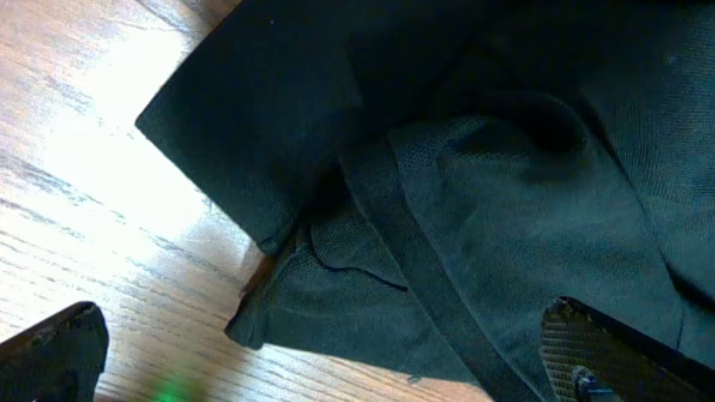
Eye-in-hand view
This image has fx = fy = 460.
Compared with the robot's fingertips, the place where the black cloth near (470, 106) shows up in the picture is higher.
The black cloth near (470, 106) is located 10.5 cm from the end effector's fingertips.
